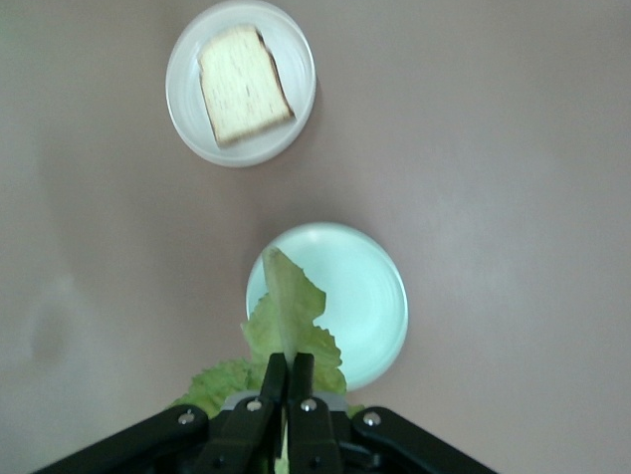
Question: Work out how far point <560, 267> is from the lettuce leaf at <285, 316>. I need it in m.
Answer: approx. 0.400m

Question: Estimate the distance from the camera to point <459, 107>. I need it in m.
Answer: approx. 0.449m

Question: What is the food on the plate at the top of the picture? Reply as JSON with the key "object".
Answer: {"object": "slice of bread"}

Question: What's the distance to the lettuce leaf at <285, 316> from the camera position in m?
Answer: approx. 0.160m

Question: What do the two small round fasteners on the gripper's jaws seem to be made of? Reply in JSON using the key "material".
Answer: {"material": "metal"}

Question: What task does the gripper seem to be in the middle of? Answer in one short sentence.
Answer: It seems to be moving a lettuce leaf, perhaps to make a sandwich.

